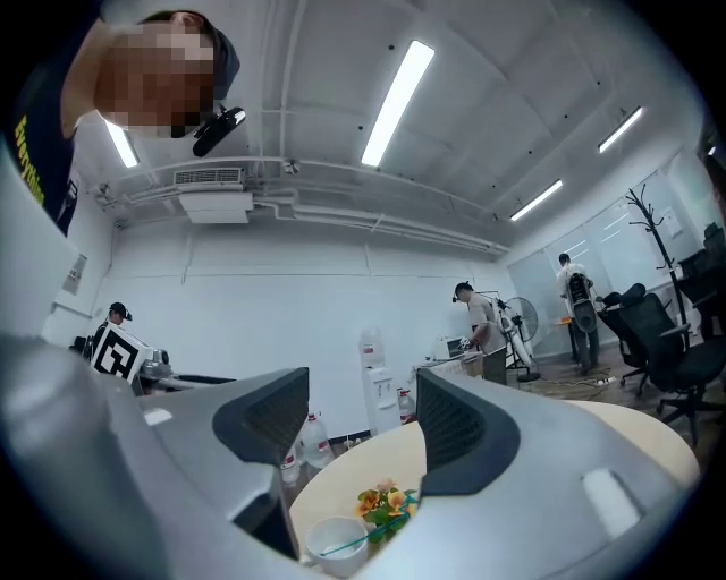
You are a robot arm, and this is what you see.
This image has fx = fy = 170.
If I'm looking through this camera, how far away is pixel (508, 364) (m)? Number only.
2.88
How far away from the viewer does pixel (380, 290) sit (m)? Number only.
2.54
which is deeper pixel (507, 190) or pixel (435, 134)
pixel (507, 190)
Tell me the distance between pixel (370, 261) and pixel (507, 190). Give it in m. Number only.
3.34
Which is the more distant of pixel (218, 238) and pixel (494, 220)?
pixel (494, 220)
